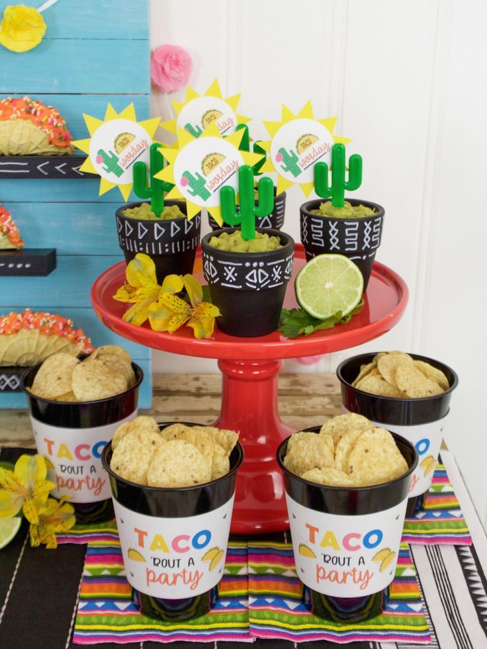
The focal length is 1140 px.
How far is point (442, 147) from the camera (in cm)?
119.4
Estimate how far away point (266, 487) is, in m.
0.953
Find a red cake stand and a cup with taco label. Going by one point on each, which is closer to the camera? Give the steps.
Red cake stand: pixel (258, 379), depth ≈ 96.6 cm
Cup with taco label: pixel (347, 513), depth ≈ 78.2 cm
Comparison: 78.2 < 96.6
Closer: cup with taco label
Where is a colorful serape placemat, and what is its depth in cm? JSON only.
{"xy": [305, 626], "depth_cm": 82.0}
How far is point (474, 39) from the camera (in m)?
1.153
